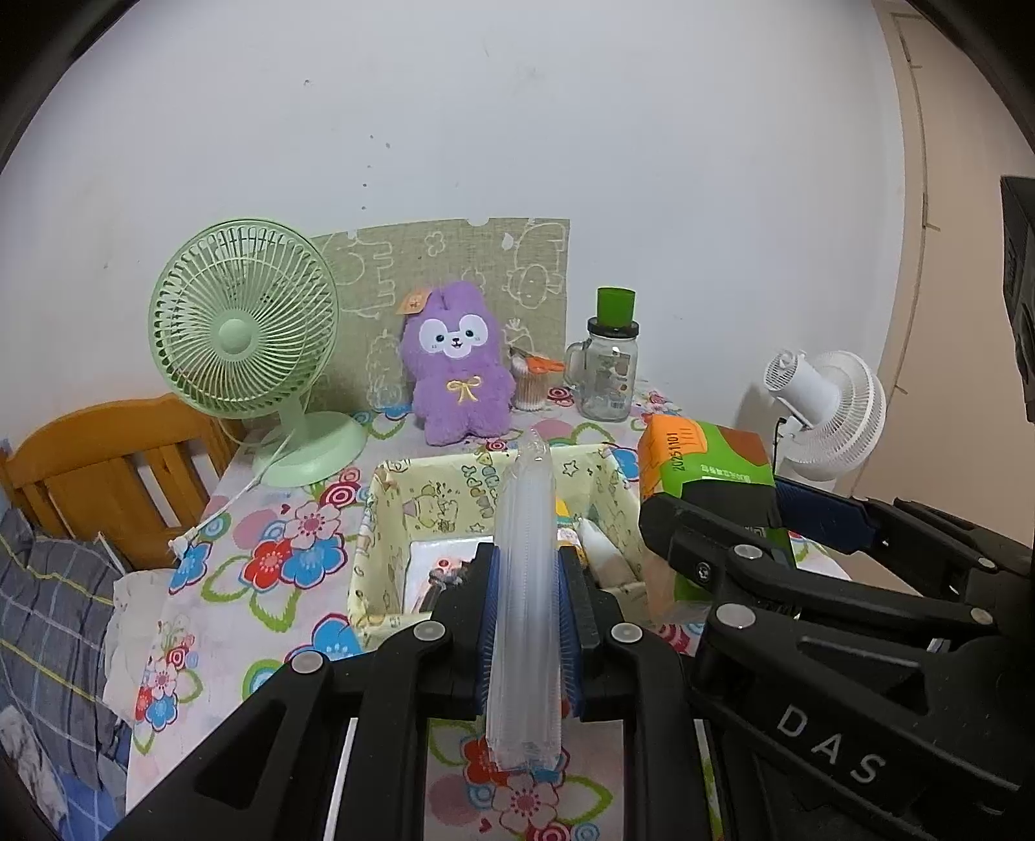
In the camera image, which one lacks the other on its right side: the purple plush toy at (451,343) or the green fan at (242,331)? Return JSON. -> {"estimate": "the purple plush toy"}
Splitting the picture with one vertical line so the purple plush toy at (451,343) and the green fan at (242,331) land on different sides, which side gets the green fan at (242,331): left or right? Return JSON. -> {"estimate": "left"}
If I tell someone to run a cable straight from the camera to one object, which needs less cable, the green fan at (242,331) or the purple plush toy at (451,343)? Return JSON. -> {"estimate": "the green fan"}
